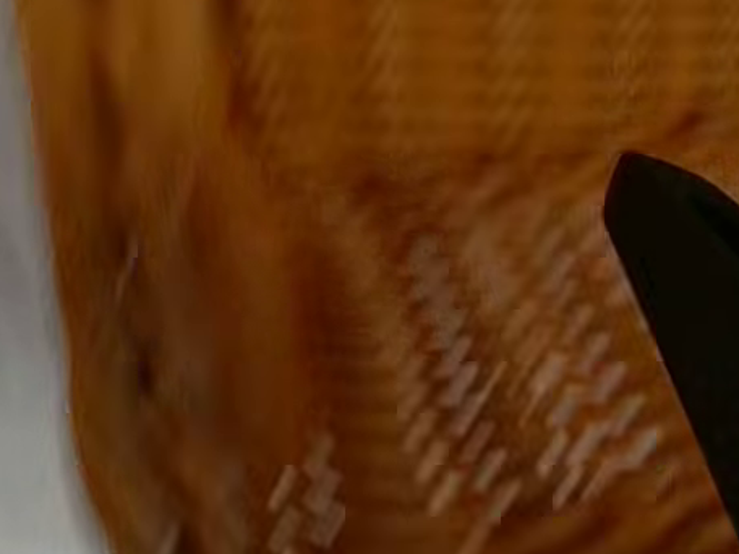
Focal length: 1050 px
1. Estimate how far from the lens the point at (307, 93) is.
18.4 cm
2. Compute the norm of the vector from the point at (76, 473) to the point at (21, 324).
3.5 cm
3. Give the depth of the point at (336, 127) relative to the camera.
18.9 cm
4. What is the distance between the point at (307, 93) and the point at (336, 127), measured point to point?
0.9 cm
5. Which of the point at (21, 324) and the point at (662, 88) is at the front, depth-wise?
the point at (21, 324)
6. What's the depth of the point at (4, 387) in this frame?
18.4 cm
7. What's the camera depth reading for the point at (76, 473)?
19.9 cm
